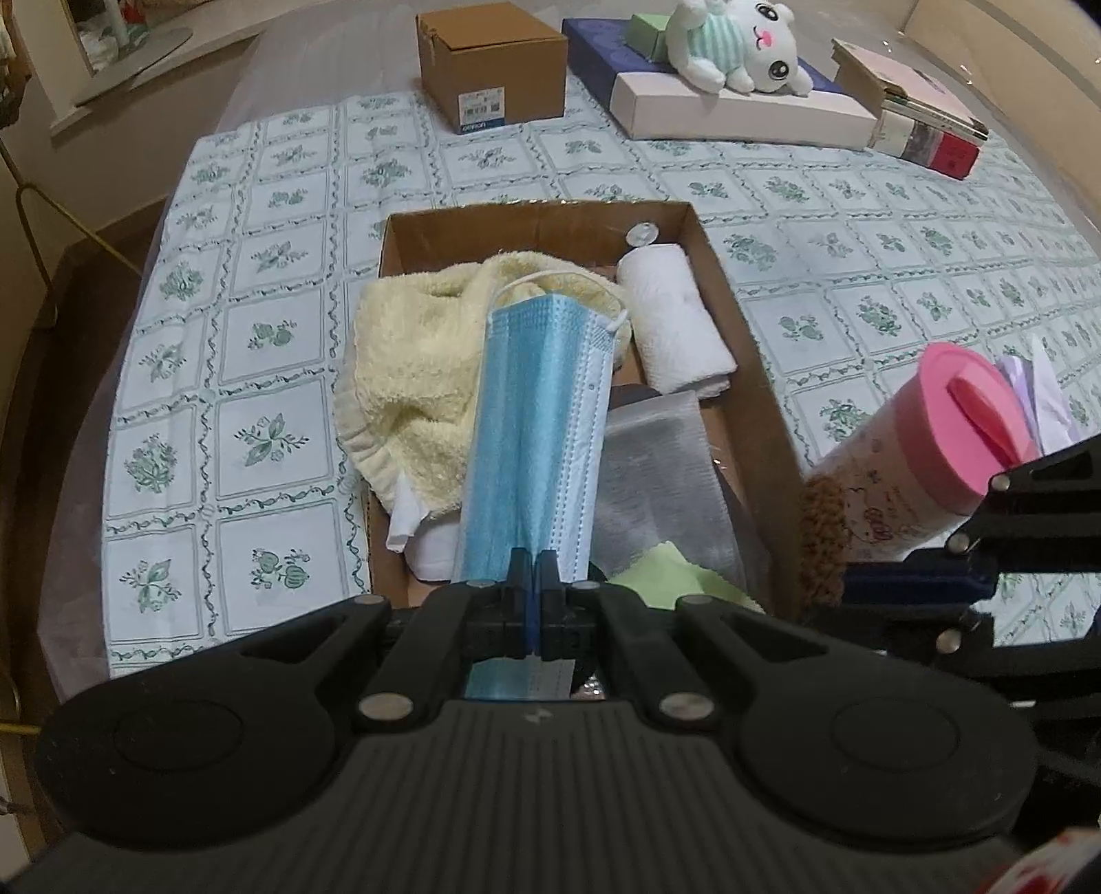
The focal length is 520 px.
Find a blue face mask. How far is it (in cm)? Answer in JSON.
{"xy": [529, 494], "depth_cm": 16.1}
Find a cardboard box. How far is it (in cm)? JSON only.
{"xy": [490, 63], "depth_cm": 40.6}
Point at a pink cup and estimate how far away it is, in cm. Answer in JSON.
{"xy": [915, 470], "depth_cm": 19.9}
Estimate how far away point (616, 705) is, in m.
0.060
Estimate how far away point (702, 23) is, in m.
0.381
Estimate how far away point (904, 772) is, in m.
0.037
